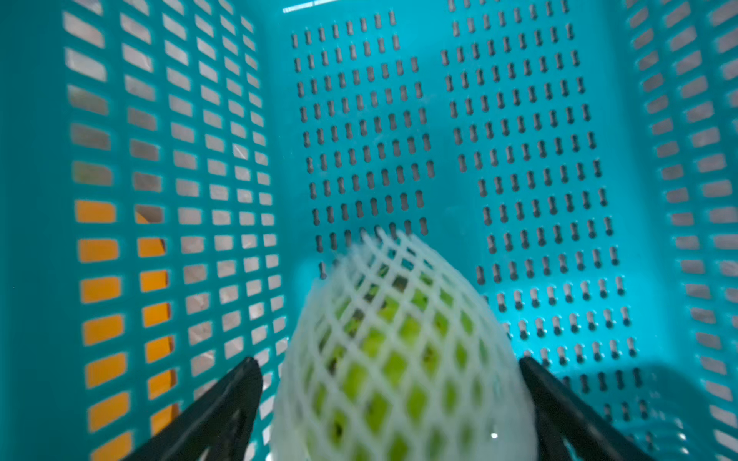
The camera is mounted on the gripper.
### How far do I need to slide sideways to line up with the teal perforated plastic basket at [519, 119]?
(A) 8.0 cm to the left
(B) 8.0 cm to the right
B

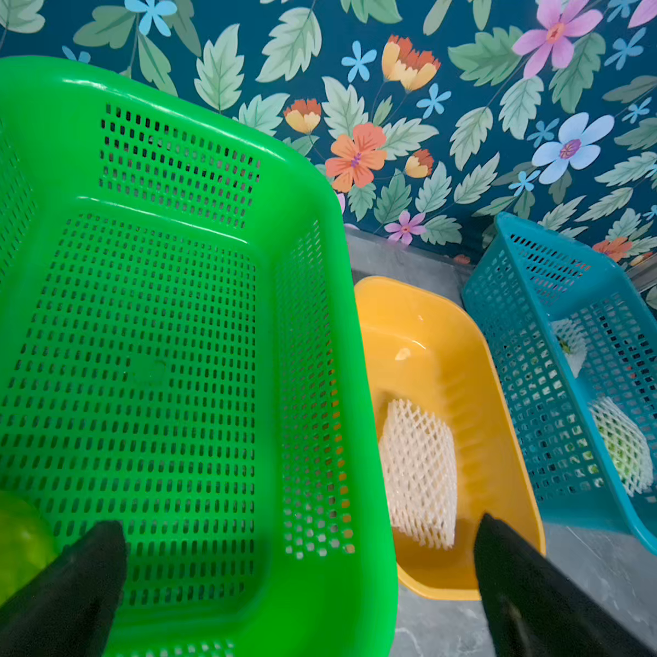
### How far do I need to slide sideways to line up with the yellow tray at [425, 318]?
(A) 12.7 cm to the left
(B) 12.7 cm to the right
B

